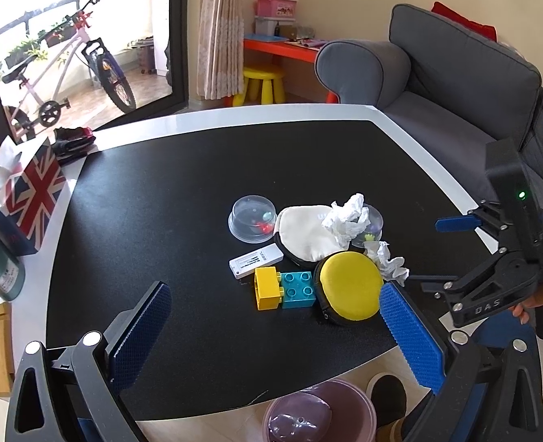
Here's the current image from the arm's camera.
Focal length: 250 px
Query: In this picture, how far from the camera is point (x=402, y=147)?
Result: It's about 47.9 cm away.
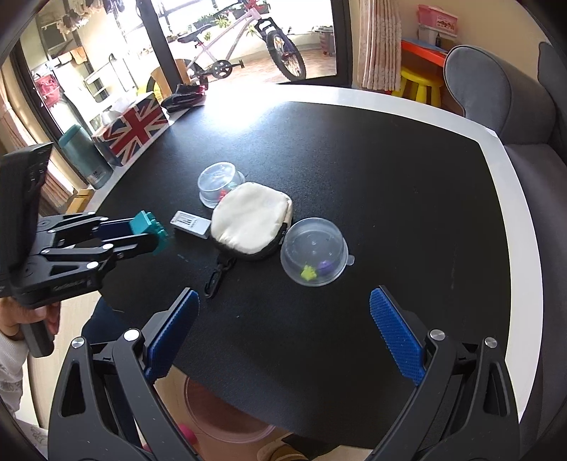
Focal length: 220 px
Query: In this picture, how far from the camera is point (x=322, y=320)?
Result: It's about 16.5 cm away.
